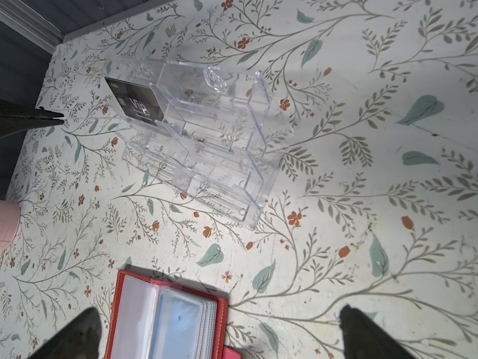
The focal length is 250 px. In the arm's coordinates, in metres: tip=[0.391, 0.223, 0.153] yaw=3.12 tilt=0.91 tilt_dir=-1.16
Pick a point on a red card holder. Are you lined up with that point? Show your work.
Red card holder: at (222, 303)
Going straight down, the gripper lands at: (303, 299)
Gap right in the image ≈ -0.078 m
Gap up in the image ≈ -0.007 m
Image right, in the arm's axes = (cos(yaw), sin(yaw)) = (cos(3.12), sin(3.12)) = (-1.000, 0.022)
Image up, in the arm's axes = (-sin(yaw), cos(yaw)) = (-0.022, -1.000)
Move = gap right × image right + gap up × image up = -0.078 × (-1.000, 0.022) + (-0.007) × (-0.022, -1.000) = (0.078, 0.005) m
Goal = tip + move = (0.391, 0.223) + (0.078, 0.005) = (0.469, 0.228) m
Distance to move = √(0.078² + 0.005²) = 0.078 m
Lined up (within 0.02 m)? 0.078 ≥ 0.02, so no
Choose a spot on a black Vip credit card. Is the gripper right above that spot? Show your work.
Black Vip credit card: at (137, 99)
Going straight down, the gripper lands at: (303, 299)
Gap right in the image ≈ -0.139 m
Gap up in the image ≈ 0.182 m
Image right, in the arm's axes = (cos(yaw), sin(yaw)) = (cos(3.12), sin(3.12)) = (-1.000, 0.022)
Image up, in the arm's axes = (-sin(yaw), cos(yaw)) = (-0.022, -1.000)
Move = gap right × image right + gap up × image up = -0.139 × (-1.000, 0.022) + 0.182 × (-0.022, -1.000) = (0.135, -0.185) m
Goal = tip + move = (0.391, 0.223) + (0.135, -0.185) = (0.526, 0.038) m
Distance to move = √(0.135² + (-0.185)²) = 0.229 m
Lined up (within 0.02 m)? 0.229 ≥ 0.02, so no
